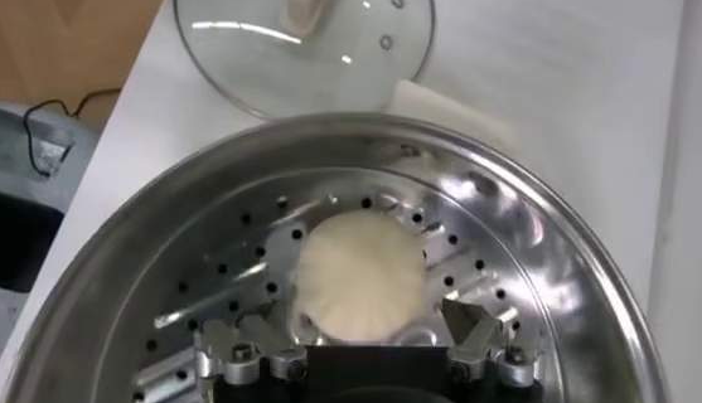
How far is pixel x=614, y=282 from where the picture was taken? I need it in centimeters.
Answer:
~21.6cm
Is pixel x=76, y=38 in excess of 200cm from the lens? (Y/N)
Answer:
N
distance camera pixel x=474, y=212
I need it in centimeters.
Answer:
~25.9cm
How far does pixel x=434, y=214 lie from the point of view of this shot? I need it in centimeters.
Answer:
~26.7cm
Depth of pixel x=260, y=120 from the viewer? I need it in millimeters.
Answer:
~428mm
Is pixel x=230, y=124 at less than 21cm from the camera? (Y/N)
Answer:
N
